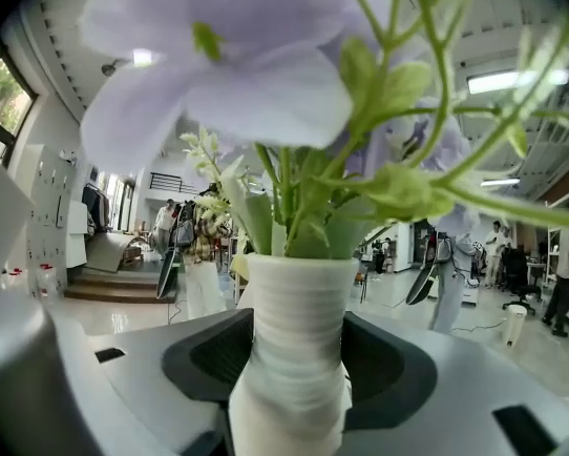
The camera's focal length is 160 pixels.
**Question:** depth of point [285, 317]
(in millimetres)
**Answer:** 62 millimetres

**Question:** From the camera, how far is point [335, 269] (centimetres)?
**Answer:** 5.9 centimetres

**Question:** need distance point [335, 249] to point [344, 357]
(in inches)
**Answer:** 2.6 inches

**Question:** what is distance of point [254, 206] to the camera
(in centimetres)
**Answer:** 7.3 centimetres

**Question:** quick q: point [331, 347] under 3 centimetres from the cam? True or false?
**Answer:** false

